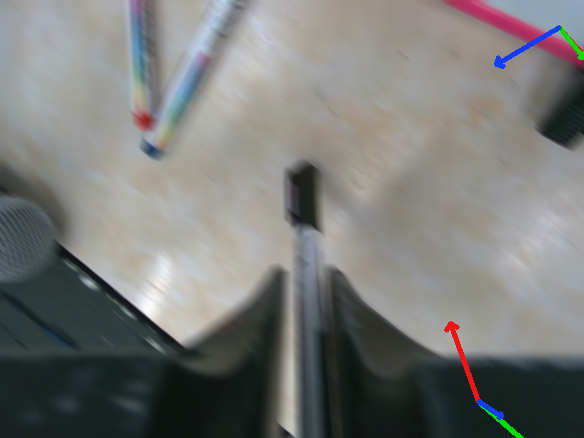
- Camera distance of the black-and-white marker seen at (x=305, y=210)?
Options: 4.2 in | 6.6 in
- 6.6 in
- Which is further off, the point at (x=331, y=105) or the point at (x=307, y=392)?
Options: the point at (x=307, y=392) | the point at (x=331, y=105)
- the point at (x=331, y=105)
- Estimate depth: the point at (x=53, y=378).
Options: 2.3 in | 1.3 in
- 1.3 in
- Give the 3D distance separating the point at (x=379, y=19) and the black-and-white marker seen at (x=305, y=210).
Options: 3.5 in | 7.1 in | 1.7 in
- 3.5 in
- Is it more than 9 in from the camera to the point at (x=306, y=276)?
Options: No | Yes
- No
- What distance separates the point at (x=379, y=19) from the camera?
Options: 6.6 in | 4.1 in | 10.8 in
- 6.6 in
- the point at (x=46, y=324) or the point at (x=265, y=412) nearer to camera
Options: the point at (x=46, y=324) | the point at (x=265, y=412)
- the point at (x=265, y=412)
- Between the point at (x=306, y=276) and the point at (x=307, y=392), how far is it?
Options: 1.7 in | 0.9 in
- 1.7 in
